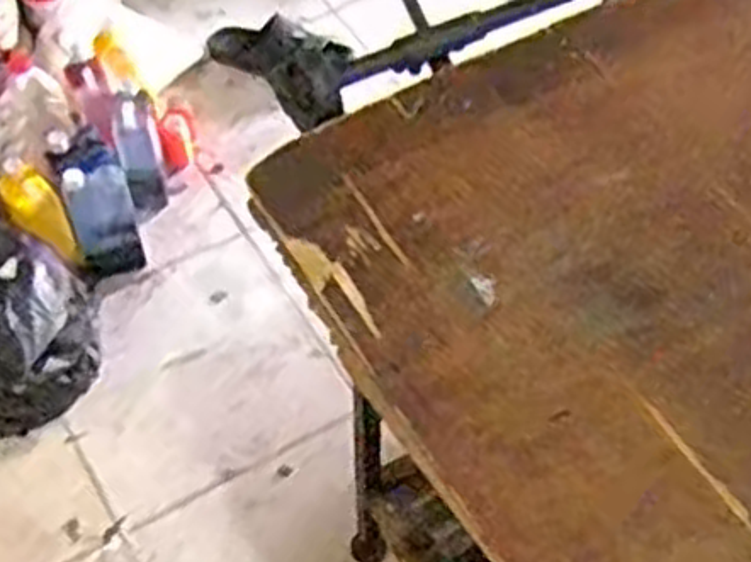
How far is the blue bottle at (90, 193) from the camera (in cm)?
178.9
